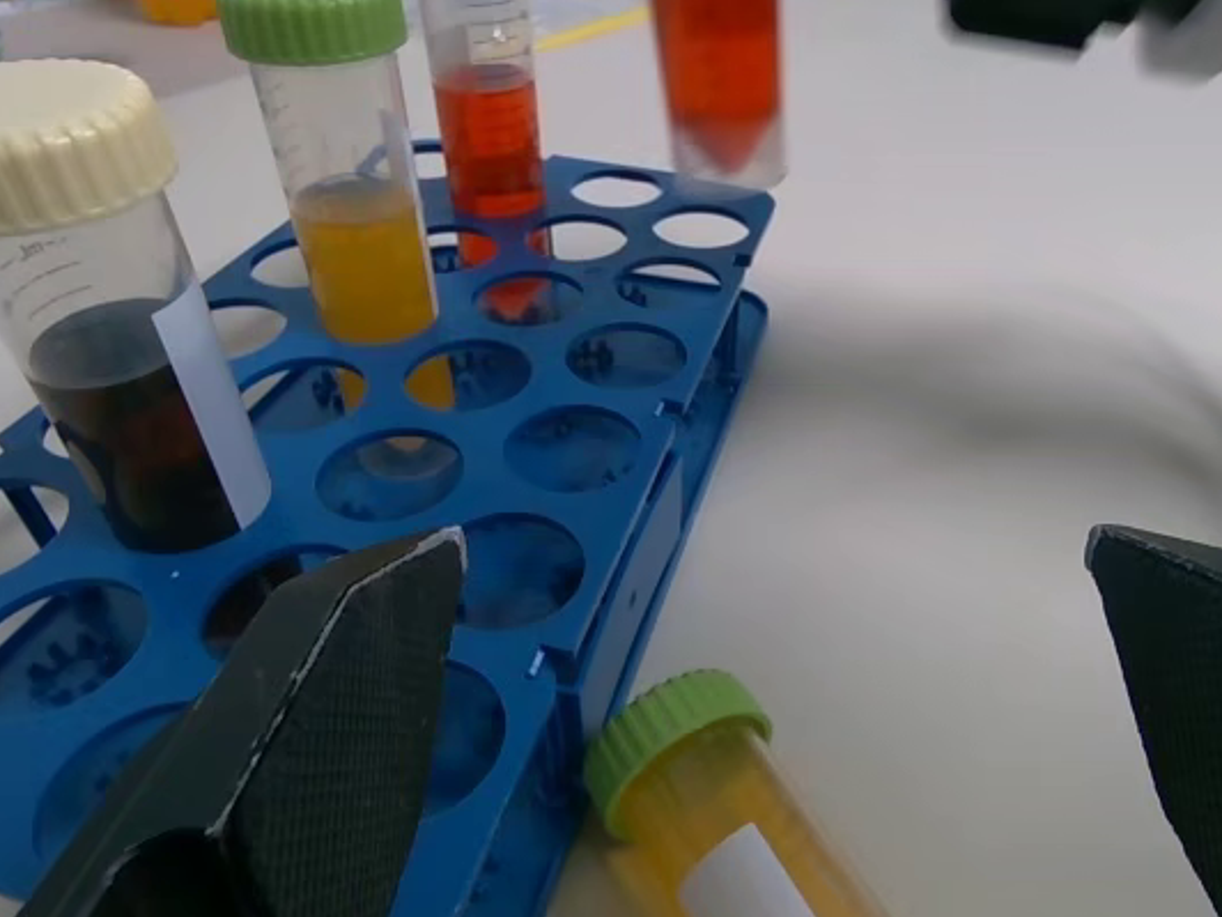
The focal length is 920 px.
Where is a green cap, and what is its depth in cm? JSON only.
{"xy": [690, 704], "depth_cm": 15.9}
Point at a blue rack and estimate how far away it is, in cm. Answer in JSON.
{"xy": [568, 458], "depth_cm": 19.8}
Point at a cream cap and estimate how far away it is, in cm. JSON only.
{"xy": [63, 136], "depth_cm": 11.8}
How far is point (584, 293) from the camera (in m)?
0.235
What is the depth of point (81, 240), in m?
0.123
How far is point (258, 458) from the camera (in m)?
0.165
